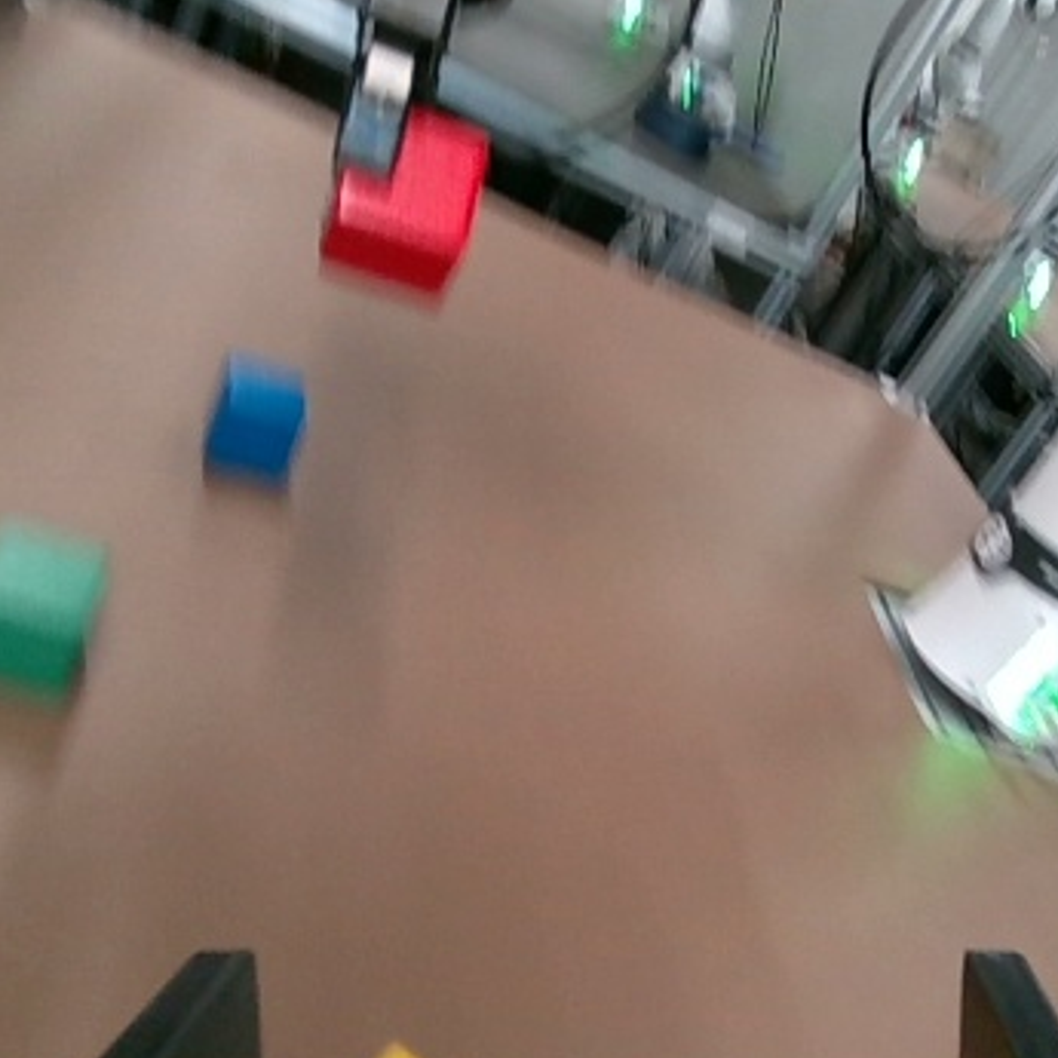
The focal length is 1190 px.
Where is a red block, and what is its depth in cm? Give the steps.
Position in the image: (412, 203)
Edges: (341, 178), (474, 215)
Apparent size = sqrt((474 - 341)^2 + (215 - 178)^2) = 138 px
Physical size: about 5.9 cm
Distance = focal length * physical size / apparent size = 1190 * 5.9 / 138 = 50.9 cm
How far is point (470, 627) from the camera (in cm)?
74.2
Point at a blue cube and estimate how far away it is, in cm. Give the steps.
Position in the image: (262, 397)
Edges: (242, 474), (273, 362)
Apparent size = sqrt((273 - 242)^2 + (474 - 362)^2) = 116 px
Physical size: about 7.4 cm
Distance = focal length * physical size / apparent size = 1190 * 7.4 / 116 = 75.9 cm
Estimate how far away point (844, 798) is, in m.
0.796
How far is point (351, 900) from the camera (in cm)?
53.0
